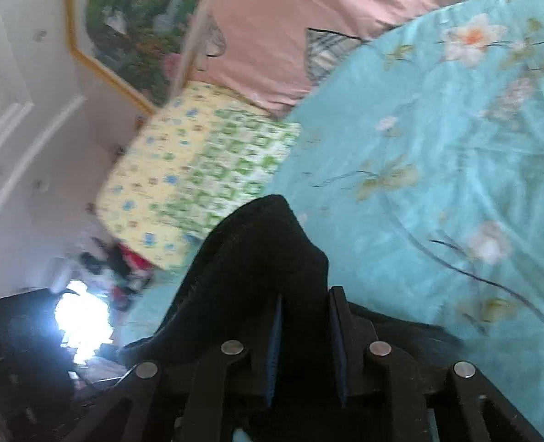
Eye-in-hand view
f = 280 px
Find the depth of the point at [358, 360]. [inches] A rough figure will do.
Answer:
3 in
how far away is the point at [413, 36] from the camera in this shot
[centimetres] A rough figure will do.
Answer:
33 cm
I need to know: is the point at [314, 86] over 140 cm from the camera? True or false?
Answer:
false
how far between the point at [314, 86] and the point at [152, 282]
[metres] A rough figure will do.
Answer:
0.66 m
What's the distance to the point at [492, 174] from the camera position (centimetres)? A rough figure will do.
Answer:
14 cm
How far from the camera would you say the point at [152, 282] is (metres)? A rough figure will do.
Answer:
0.73 m
